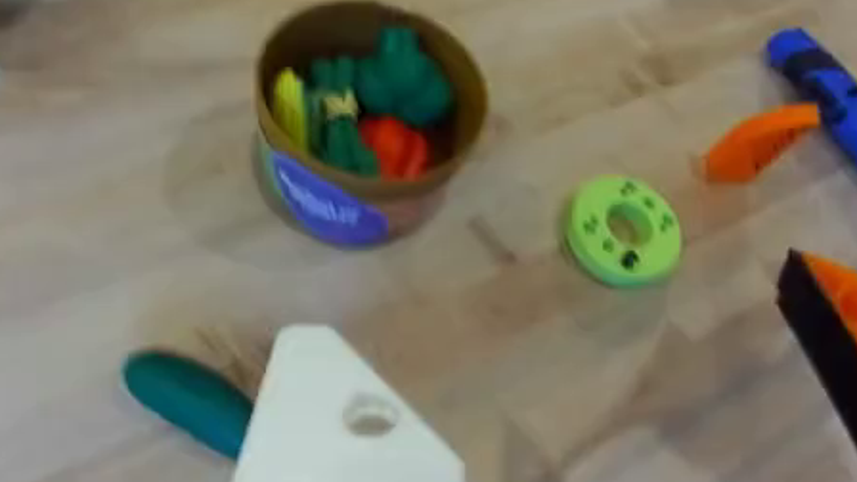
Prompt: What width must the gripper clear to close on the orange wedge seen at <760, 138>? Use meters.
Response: Looks like 0.041 m.

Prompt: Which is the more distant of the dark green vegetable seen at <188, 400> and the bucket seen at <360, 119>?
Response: the bucket

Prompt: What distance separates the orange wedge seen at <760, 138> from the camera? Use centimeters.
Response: 55.0 cm, roughly.

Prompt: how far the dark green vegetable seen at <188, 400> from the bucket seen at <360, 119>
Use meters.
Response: Roughly 0.200 m in a straight line.

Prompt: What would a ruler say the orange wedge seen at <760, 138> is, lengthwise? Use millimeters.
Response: 95 mm end to end.

